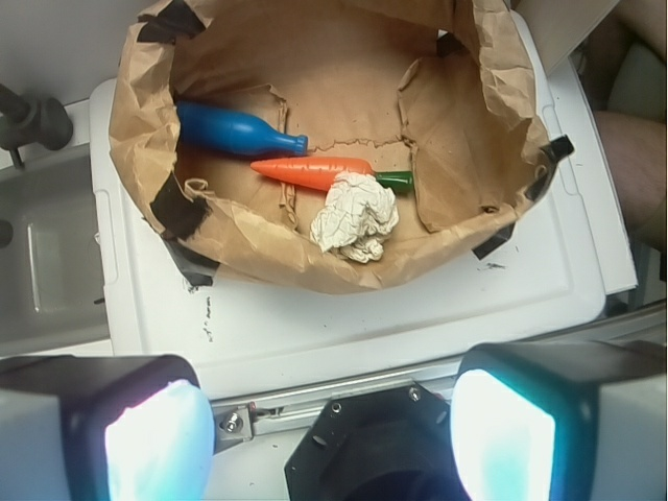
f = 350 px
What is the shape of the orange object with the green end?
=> Long and tapered to a point
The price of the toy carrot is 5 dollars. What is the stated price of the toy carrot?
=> 5 dollars
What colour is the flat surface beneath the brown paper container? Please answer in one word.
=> White
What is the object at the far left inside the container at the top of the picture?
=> It is a blue bottle.
Looking at this photo, would you say the brown paper bag seen at 145,125 is nearer to the camera than the point seen at 343,323? Return a boolean.
=> True
